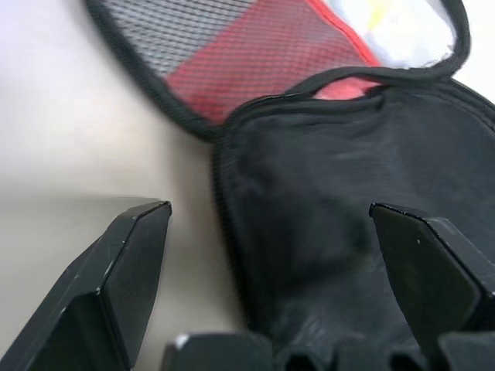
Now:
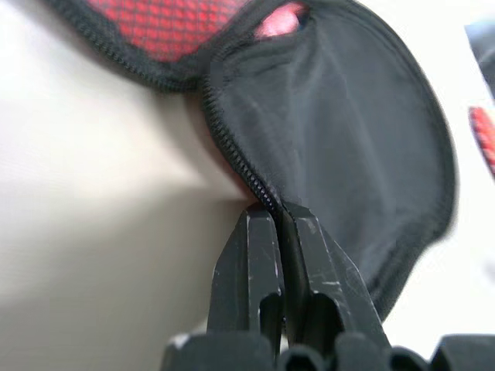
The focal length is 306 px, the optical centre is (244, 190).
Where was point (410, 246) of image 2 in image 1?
out of view
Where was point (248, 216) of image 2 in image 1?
on the gripper
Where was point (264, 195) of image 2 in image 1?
moved
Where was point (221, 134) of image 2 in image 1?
moved
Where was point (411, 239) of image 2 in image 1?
out of view
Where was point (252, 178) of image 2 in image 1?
moved
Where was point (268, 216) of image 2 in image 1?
on the gripper
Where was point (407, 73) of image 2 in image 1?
out of view
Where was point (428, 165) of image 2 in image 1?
out of view
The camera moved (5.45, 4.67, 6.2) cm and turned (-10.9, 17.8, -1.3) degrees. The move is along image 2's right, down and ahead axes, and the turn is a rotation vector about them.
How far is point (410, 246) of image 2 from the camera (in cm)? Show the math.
Match in image 1: out of view, so can't triangulate
Depth ≈ 16.4 cm
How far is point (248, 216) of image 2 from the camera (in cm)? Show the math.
Match in image 1: it moves with the camera, so can't triangulate
Depth ≈ 8.0 cm
